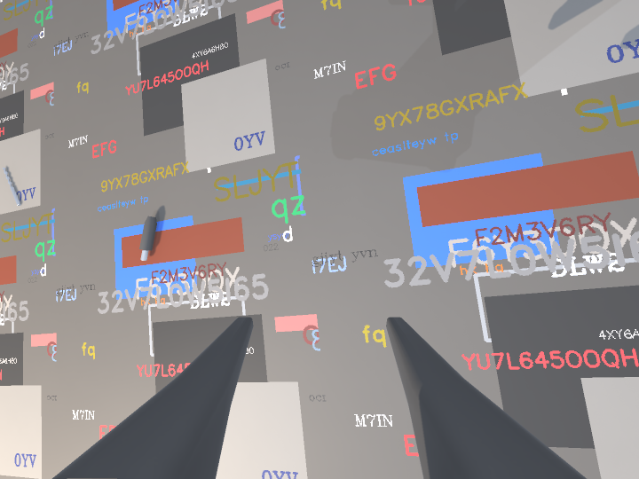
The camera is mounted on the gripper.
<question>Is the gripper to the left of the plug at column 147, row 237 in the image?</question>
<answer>No</answer>
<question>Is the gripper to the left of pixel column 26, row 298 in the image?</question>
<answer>No</answer>
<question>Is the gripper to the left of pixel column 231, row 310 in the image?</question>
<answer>No</answer>
